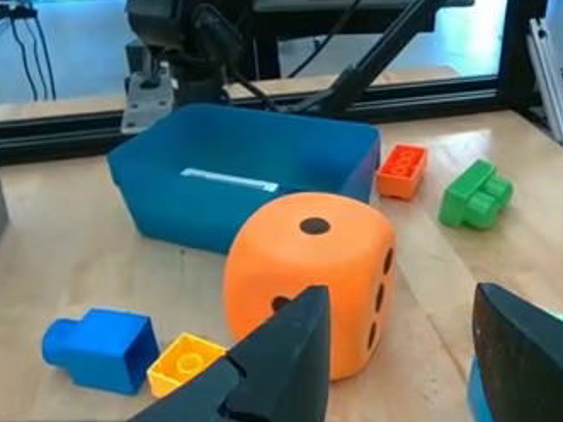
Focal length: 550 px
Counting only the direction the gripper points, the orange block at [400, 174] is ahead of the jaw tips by 36.5 cm.
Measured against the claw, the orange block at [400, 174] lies right.
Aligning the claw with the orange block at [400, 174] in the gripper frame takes 3.6 cm right and 8.2 cm down.
